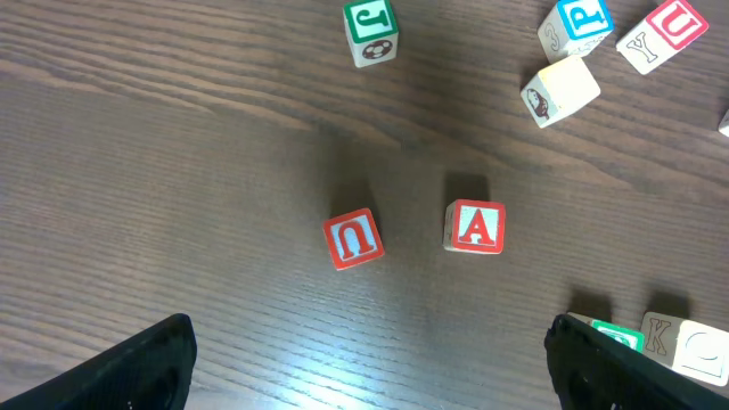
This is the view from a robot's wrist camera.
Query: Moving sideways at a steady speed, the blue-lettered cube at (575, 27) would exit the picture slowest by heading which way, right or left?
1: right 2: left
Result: 2: left
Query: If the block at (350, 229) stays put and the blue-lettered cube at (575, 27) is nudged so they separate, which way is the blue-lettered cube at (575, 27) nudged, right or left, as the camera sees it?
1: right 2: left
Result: 1: right
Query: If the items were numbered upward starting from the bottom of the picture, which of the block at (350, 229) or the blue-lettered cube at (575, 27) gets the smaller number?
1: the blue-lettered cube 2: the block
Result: 2: the block
